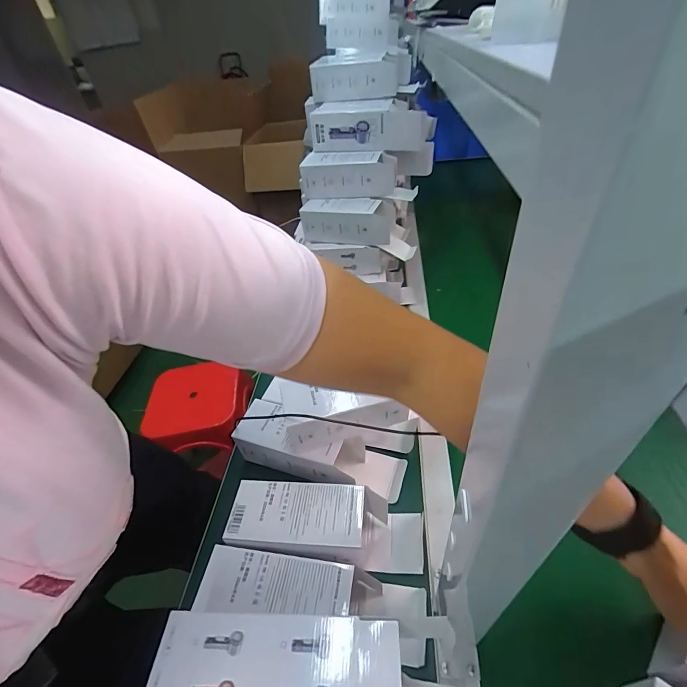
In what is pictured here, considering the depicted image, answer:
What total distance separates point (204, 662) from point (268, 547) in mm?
131

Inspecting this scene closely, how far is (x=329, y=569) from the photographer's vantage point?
1.258ft

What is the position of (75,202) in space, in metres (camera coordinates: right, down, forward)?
(-0.109, -0.057, 0.149)

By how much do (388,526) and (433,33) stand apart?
2.894 ft

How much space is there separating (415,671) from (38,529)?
374 millimetres

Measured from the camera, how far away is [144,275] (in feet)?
0.55

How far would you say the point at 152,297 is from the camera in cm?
17.6

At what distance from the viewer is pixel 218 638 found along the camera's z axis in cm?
29.3

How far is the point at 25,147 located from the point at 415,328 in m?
0.22

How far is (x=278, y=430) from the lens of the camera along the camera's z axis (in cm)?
52.1

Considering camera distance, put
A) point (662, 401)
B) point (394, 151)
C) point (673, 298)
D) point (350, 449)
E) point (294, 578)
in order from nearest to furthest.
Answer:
point (673, 298)
point (662, 401)
point (294, 578)
point (350, 449)
point (394, 151)

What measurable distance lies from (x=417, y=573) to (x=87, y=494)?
14.58 inches

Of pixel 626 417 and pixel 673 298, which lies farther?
pixel 626 417

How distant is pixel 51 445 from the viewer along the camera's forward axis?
189 millimetres

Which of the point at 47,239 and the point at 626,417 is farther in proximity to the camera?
the point at 47,239

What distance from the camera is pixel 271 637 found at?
0.29m

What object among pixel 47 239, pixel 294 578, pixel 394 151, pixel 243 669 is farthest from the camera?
pixel 394 151

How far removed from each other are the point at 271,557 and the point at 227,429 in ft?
2.37

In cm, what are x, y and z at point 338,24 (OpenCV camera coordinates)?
(-1.2, -85.2, 95.7)

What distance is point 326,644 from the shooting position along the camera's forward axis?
0.28m

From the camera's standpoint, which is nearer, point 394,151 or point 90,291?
point 90,291

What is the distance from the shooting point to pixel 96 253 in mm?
155

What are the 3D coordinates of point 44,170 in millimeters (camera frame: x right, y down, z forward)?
(-119, -69, 144)
